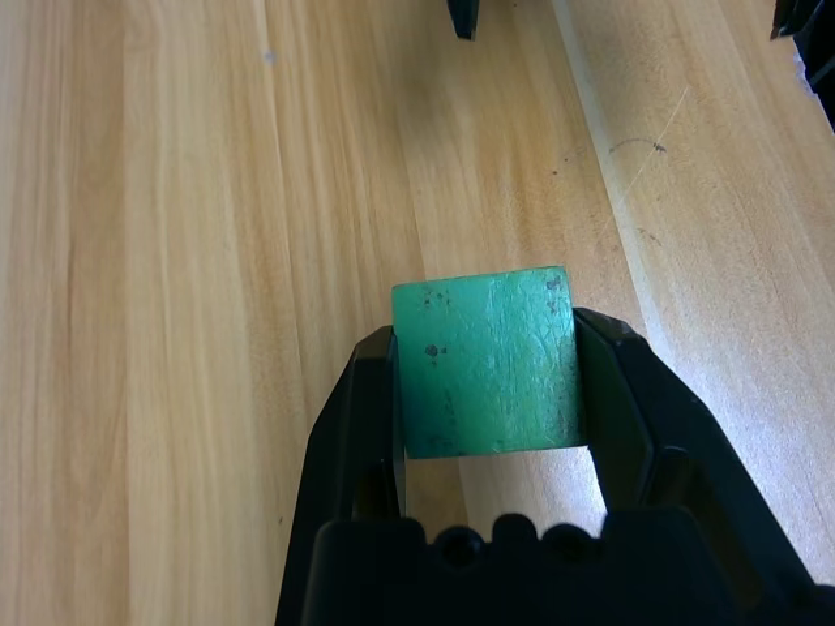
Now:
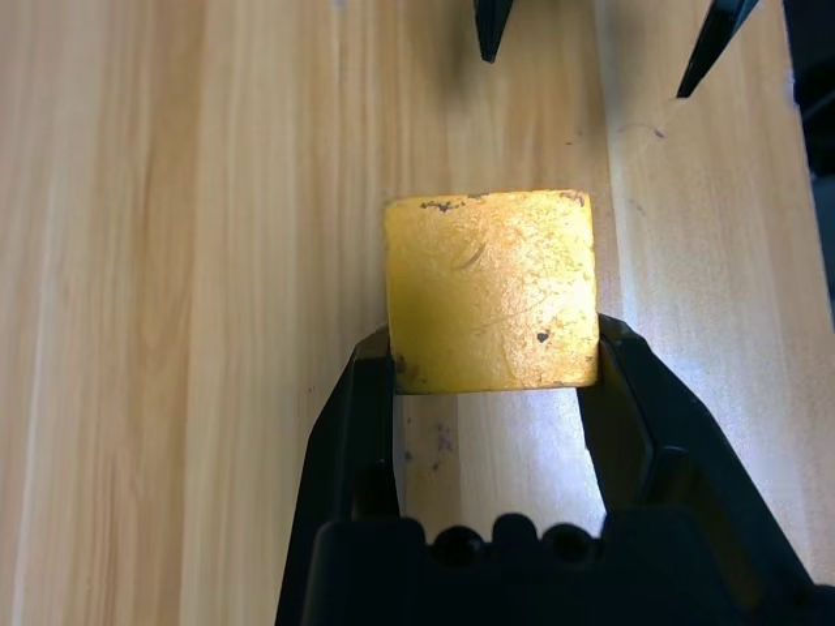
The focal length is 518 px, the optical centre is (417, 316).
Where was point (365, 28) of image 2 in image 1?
[302, 80]
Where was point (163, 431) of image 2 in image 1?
[103, 594]
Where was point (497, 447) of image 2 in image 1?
hidden
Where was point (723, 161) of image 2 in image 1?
[742, 167]
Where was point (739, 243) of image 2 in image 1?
[783, 261]
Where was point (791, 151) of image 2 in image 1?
[822, 145]
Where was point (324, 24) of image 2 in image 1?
[255, 83]
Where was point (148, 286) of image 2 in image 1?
[75, 410]
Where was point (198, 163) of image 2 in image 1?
[126, 257]
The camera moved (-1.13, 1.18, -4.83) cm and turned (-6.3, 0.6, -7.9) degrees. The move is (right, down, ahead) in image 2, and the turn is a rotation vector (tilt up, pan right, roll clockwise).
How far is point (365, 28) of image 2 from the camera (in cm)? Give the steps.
In image 1: (302, 80)
Lens distortion: small
Corrected for the turn = (302, 80) rotated by (6.3, -0.6, 7.9) degrees = (329, -8)
Shift in x = 329 - 365 = -36 px
Pixels from centre = 329 - 417 = -88 px
Depth = (focal length × move right - pixels from centre × move ahead) / shift = (518 × (-1.13) - (-88) × (-4.83)) / (-36) = (-585.34 - 425.04) / (-36) = -1010.38 / (-36) = 28.1 cm
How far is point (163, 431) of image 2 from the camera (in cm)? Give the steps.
In image 1: (103, 594)
Lens distortion: small
Corrected for the turn = (103, 594) rotated by (6.3, -0.6, 7.9) degrees = (80, 483)
Shift in x = 80 - 163 = -83 px
Pixels from centre = 80 - 417 = -337 px
Depth = (focal length × move right - pixels from centre × move ahead) / shift = (518 × (-1.13) - (-337) × (-4.83)) / (-83) = (-585.34 - 1627.71) / (-83) = -2213.05 / (-83) = 26.7 cm
